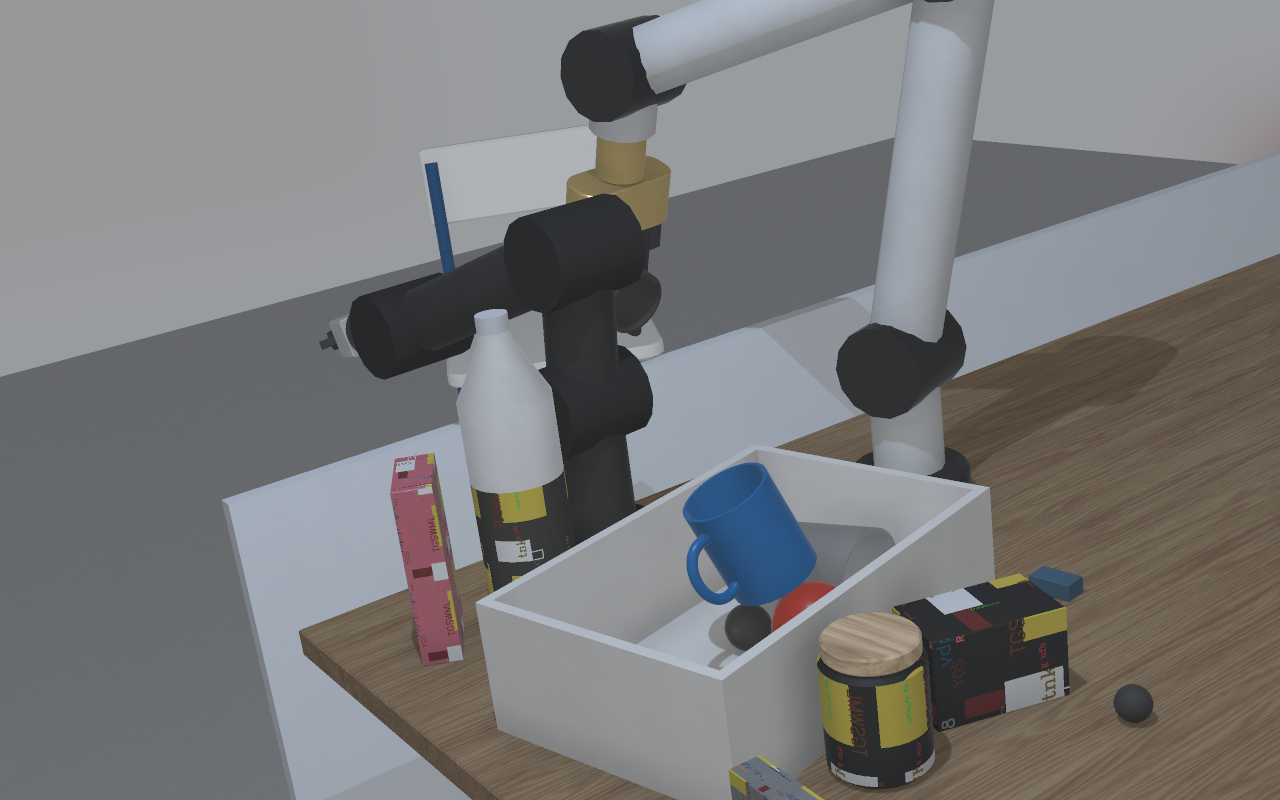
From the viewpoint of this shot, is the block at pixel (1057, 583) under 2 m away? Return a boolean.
True
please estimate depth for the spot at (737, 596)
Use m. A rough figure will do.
Roughly 1.3 m from the viewpoint.
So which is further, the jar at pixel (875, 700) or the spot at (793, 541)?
It's the spot at (793, 541).
